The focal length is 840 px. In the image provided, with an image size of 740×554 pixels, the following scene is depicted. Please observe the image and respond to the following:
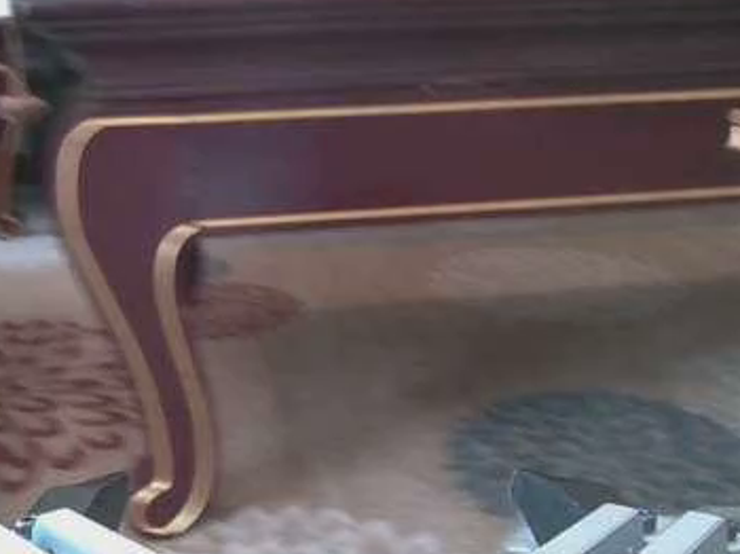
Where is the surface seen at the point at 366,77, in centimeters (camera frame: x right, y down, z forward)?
(-0.4, -16.8, 71.0)

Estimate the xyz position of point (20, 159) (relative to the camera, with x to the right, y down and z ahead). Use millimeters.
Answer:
(-840, -282, 1930)

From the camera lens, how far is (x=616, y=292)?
152.9 cm

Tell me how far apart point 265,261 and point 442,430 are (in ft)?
2.64

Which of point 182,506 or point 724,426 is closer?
point 182,506

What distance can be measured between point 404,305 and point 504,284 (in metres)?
0.22

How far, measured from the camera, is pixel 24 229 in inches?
77.18

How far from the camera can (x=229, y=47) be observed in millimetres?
672

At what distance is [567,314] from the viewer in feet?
4.66

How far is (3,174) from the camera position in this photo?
6.099ft

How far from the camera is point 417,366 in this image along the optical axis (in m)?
1.21

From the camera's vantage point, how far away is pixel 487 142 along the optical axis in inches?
29.72

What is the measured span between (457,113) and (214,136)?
212mm

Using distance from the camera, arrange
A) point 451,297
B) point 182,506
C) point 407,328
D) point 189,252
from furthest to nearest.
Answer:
point 451,297
point 407,328
point 182,506
point 189,252

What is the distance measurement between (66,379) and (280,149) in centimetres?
62.0

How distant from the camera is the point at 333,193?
2.422ft

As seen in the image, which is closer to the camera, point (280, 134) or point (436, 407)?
point (280, 134)

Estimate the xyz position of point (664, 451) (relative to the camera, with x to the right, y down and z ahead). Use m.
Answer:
(0.333, 0.200, 0.983)

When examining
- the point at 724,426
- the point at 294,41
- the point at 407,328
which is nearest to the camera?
the point at 294,41

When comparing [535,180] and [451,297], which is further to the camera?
[451,297]

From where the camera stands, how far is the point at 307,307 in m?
1.46

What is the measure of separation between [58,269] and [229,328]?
1.732 feet

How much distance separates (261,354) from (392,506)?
0.45 m
